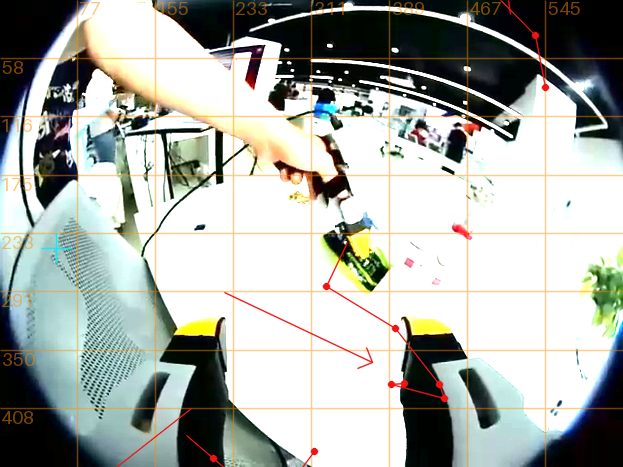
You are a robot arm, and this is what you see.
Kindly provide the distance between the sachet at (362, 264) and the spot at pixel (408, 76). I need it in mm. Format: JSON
{"result_mm": 5744}
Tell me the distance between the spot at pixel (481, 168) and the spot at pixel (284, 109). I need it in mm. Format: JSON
{"result_mm": 3848}
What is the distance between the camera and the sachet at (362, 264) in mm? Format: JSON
{"result_mm": 308}
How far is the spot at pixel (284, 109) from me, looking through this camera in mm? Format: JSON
{"result_mm": 3093}
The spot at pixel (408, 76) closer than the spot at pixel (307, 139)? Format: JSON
{"result": false}
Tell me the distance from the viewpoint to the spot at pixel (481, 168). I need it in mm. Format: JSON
{"result_mm": 2859}
